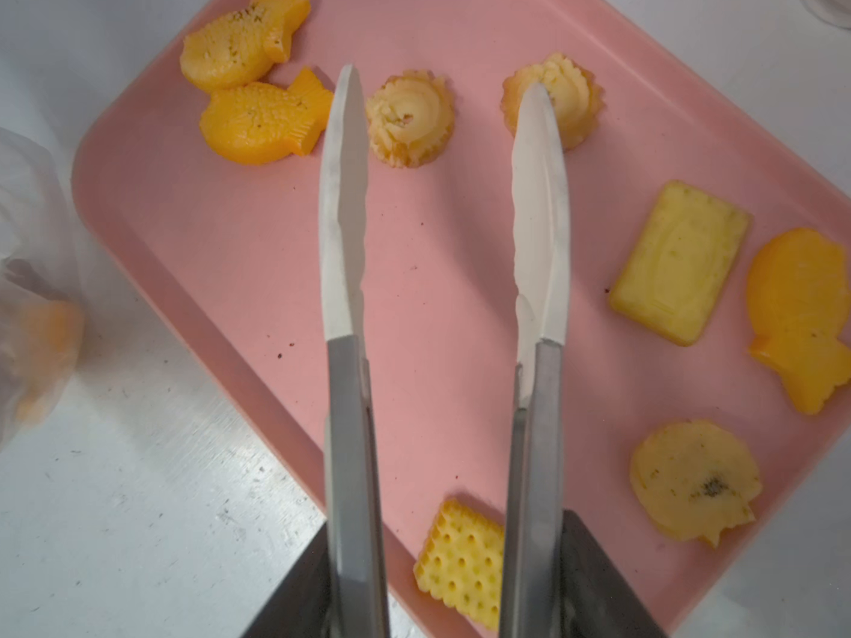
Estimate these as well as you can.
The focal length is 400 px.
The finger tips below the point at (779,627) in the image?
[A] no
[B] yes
A

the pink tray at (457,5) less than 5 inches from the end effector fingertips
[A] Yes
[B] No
B

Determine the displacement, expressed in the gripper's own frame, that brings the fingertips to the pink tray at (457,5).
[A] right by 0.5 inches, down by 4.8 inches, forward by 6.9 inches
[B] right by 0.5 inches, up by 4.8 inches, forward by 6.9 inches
B

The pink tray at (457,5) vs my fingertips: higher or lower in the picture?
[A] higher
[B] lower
A

